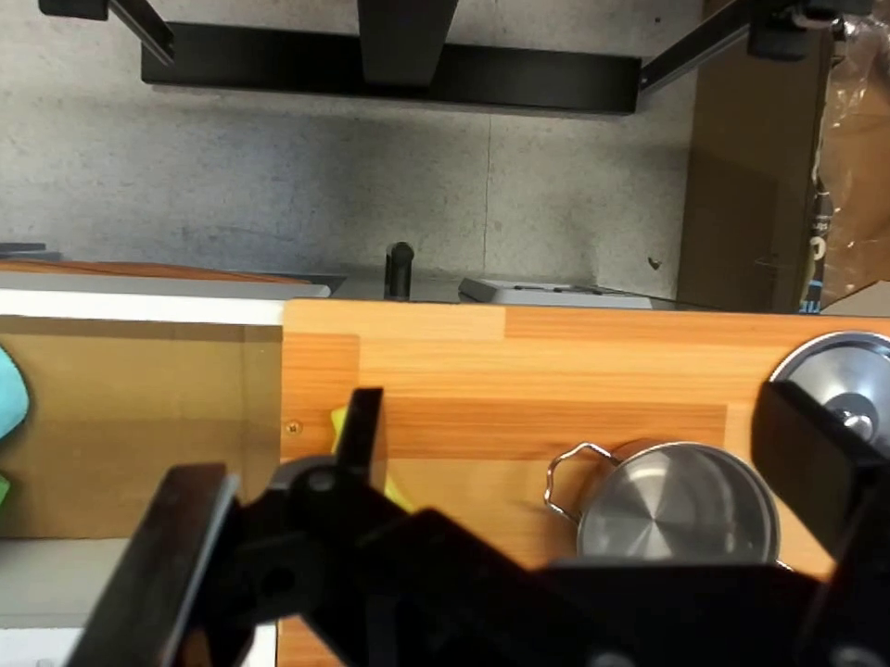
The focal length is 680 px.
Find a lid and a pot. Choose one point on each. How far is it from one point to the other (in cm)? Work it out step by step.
Lid: pixel (851, 367), depth ≈ 35.2 cm
Pot: pixel (678, 503), depth ≈ 34.9 cm
Gap in the image plane ≈ 11.4 cm
Depth gap = 35.2 - 34.9 = 0.3 cm
Straight-line distance = √(gap in the image plane² + depth gap²) = √(11.4² + 0.3²) = 11.4 cm
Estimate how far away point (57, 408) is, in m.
0.415
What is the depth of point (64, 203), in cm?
88.4
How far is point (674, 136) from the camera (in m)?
0.937
